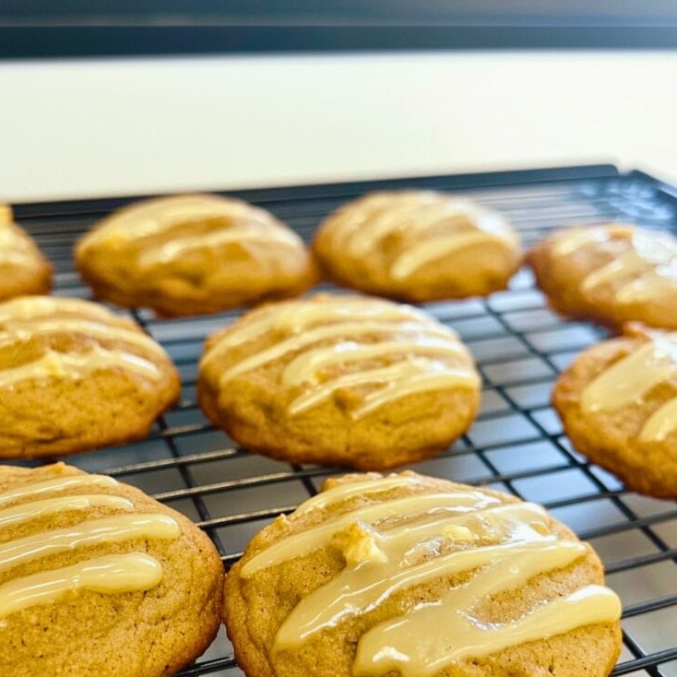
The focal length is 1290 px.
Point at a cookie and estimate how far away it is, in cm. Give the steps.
Location: (426, 620)
Edge pixels: (228, 588), (615, 654)
Size in pixels = √((615 - 228)² + (654 - 588)²) = 393 px
True size ≈ 6.8 cm
Depth = focal length × true size / size in pixels = 1290 × 6.8 / 393 = 22.3 cm
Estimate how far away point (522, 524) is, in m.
0.24
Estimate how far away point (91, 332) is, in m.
0.29
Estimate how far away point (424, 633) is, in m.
0.22
